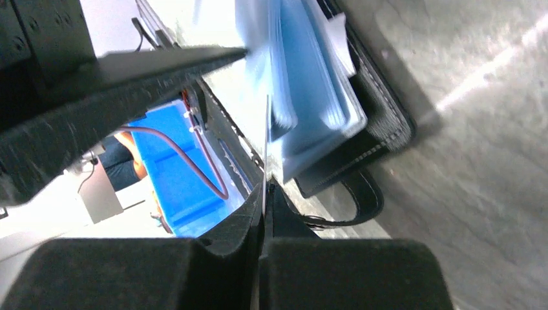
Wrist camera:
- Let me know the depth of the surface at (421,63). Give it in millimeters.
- 80 millimeters.
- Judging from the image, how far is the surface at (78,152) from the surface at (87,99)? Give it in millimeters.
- 18 millimeters.
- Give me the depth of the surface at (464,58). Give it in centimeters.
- 6.9 centimeters.
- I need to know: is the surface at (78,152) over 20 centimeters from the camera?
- Nope.
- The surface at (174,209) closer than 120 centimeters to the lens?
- Yep.
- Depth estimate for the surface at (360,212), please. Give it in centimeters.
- 13.5 centimeters.
